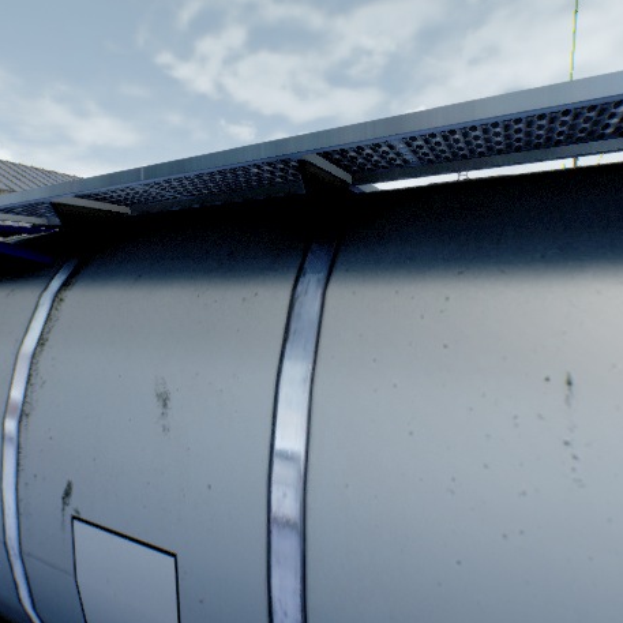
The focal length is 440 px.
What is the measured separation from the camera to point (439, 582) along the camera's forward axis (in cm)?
126

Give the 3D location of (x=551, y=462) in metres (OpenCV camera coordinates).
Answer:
(0.59, 0.37, 1.17)

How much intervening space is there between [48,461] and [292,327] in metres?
1.35

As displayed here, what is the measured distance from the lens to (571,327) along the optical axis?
1.23 m

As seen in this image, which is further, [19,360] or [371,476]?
[19,360]

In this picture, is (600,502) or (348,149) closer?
(600,502)

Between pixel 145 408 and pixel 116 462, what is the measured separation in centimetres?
26

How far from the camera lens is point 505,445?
1.22 metres

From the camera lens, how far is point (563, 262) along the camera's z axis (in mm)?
1311

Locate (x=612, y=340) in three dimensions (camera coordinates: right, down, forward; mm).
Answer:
(764, 67, 1182)

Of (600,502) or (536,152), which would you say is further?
(536,152)

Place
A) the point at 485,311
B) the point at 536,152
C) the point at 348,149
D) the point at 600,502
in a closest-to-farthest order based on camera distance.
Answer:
the point at 600,502, the point at 485,311, the point at 348,149, the point at 536,152

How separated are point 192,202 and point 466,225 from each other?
1.55 meters

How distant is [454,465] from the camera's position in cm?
126

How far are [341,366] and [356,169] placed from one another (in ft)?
3.06

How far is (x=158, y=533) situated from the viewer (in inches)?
66.5

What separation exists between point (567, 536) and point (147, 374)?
1453 millimetres

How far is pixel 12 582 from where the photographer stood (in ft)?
7.32

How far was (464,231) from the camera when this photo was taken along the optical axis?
150 centimetres

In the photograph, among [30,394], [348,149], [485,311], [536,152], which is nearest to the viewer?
[485,311]

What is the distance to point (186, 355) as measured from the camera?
172cm

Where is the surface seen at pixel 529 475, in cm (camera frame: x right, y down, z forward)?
(55, 41, 119)

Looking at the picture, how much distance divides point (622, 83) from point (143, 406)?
1.85 m
